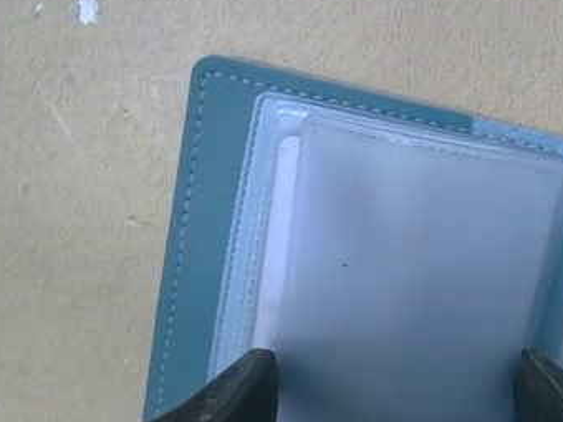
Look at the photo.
* **3D dist point (232,345) to point (437,192) (centimetres):** 6
* **estimated depth of point (317,417) (centimetres):** 15
* **camera range to point (355,91) (centimetres):** 15
